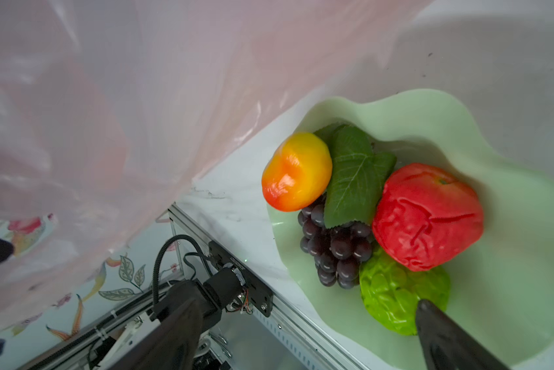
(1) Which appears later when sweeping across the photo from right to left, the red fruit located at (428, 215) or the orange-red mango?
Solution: The orange-red mango
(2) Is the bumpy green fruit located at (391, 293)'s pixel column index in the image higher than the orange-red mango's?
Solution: Yes
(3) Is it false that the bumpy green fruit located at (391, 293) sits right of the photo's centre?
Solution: No
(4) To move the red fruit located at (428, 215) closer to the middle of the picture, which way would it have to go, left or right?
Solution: Left
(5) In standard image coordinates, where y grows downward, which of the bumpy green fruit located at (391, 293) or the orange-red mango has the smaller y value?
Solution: The orange-red mango
